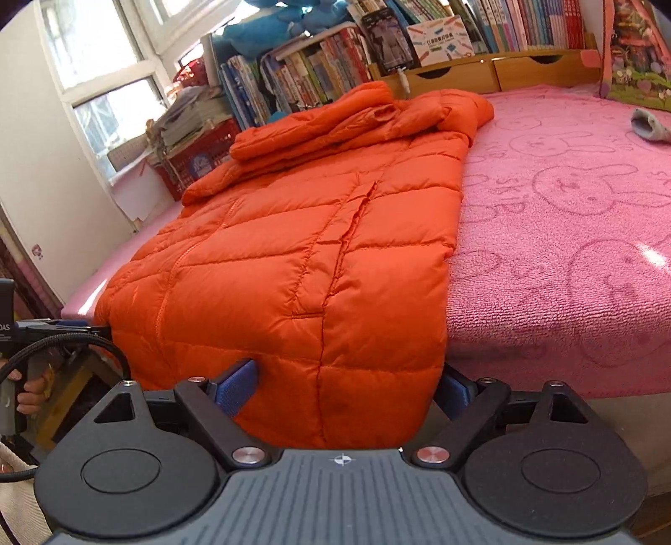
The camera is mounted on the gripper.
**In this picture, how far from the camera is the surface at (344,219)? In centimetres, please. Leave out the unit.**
17.9

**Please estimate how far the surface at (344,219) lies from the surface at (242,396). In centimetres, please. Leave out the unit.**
11.3

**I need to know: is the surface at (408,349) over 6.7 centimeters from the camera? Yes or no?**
yes

